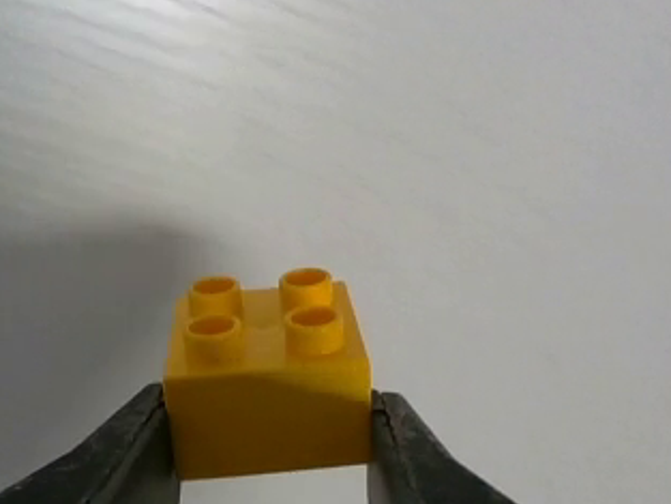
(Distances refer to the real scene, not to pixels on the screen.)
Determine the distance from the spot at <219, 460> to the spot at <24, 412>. About 0.078 m
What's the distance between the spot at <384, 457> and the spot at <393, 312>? About 0.120 m
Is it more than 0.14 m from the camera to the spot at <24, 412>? Yes
